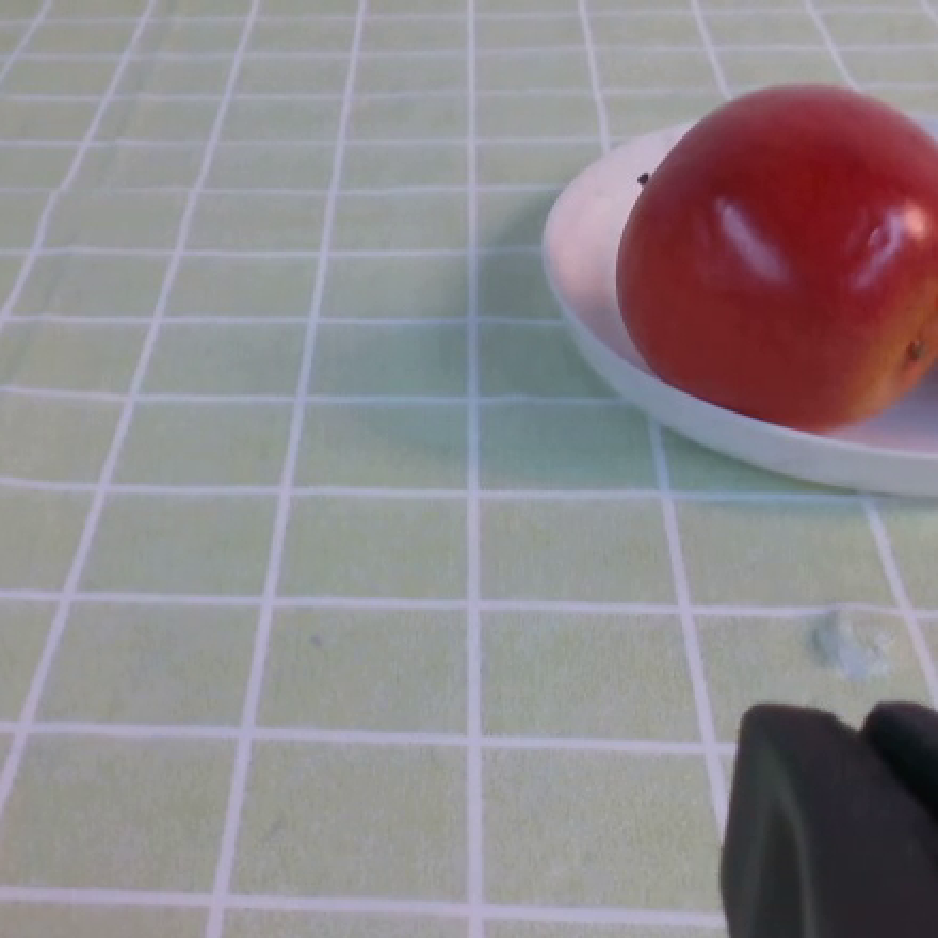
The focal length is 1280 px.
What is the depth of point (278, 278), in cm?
40.9
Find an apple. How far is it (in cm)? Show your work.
Location: (806, 239)
Opposite edges: (735, 410), (869, 97)
Apparent size = √((869 - 735)² + (410 - 97)²) = 340 px
Real size ≈ 7.9 cm
Depth = focal length · real size / apparent size = 1280 · 7.9 / 340 = 29.7 cm
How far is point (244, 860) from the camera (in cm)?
24.9
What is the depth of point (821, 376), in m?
0.298
